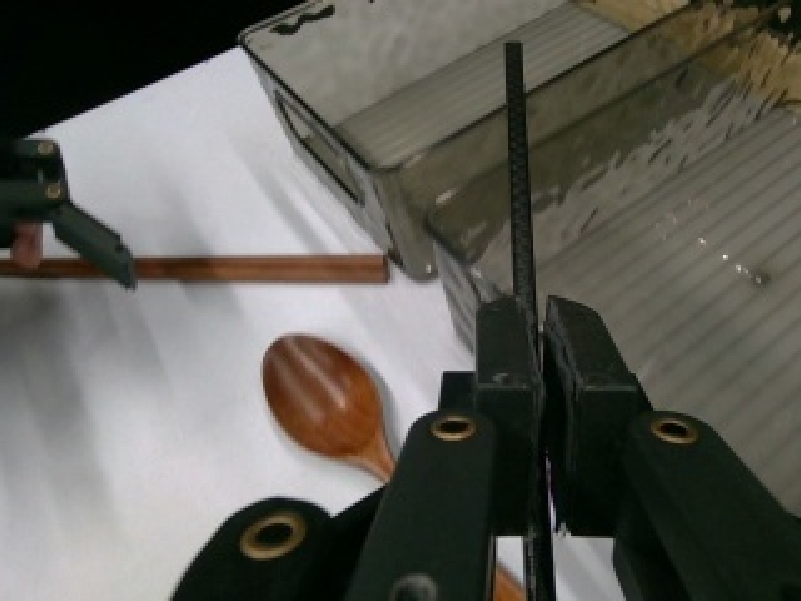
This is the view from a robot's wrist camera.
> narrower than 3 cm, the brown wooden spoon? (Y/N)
N
